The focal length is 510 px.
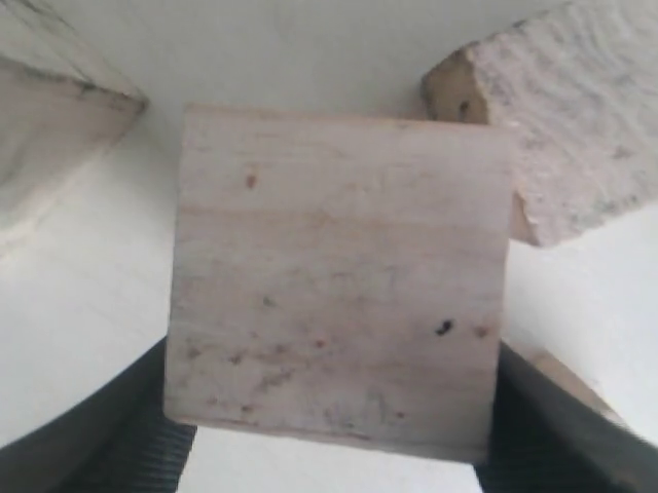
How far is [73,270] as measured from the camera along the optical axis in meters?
0.17

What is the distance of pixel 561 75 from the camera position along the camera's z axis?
11.0 cm

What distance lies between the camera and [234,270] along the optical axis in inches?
3.38

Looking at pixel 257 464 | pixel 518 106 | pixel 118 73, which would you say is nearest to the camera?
pixel 257 464

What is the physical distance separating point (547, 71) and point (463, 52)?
1.8 cm

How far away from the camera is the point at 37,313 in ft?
0.56

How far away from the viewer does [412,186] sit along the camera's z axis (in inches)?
3.30

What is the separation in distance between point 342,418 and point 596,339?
0.13 metres

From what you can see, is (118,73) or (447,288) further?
(118,73)

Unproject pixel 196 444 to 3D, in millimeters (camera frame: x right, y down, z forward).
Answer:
(-46, 77, 181)

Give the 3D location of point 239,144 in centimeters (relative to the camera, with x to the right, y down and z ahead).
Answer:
(-1.5, -1.4, 8.6)

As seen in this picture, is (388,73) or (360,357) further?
(388,73)

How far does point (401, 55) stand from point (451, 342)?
10.3 centimetres

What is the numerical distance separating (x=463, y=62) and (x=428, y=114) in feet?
0.15

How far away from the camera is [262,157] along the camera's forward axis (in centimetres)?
8.6

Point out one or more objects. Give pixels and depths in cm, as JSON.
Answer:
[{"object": "rough-faced cube", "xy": [555, 114], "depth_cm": 11.1}]

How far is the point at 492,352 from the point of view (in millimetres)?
84

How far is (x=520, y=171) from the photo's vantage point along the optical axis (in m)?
0.11
